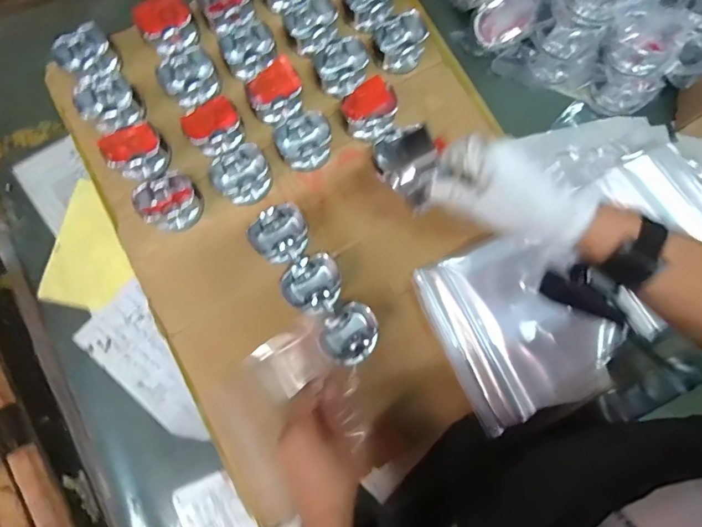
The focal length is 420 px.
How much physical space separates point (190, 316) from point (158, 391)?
9.7cm

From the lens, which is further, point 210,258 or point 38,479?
point 38,479

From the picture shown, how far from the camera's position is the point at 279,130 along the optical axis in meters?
0.523

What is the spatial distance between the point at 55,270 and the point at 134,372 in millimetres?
163

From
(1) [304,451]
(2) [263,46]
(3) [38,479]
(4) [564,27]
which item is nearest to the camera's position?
(1) [304,451]

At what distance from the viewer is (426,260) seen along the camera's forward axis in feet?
1.746

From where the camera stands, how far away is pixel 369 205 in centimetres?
54.8

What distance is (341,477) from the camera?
15.09 inches

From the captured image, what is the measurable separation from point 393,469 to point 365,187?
34.6cm

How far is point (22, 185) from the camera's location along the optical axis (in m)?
0.546

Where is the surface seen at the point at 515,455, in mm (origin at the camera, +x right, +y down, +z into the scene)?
(204, 238, 524)

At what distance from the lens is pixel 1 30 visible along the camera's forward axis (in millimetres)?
578

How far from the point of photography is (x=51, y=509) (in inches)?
40.33

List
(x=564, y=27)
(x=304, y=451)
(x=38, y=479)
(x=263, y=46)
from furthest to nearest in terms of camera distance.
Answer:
1. (x=38, y=479)
2. (x=263, y=46)
3. (x=564, y=27)
4. (x=304, y=451)

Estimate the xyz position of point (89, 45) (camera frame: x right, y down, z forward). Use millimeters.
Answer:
(-337, -281, 545)

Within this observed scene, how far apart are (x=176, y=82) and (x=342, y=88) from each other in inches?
8.56

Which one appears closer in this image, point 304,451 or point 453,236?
point 304,451

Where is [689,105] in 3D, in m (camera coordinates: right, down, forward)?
(0.446, -0.208, 0.557)

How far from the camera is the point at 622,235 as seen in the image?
0.321m

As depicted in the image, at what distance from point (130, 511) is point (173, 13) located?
2.006ft

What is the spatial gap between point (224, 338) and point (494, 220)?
0.338 m

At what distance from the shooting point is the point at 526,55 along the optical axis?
548 mm
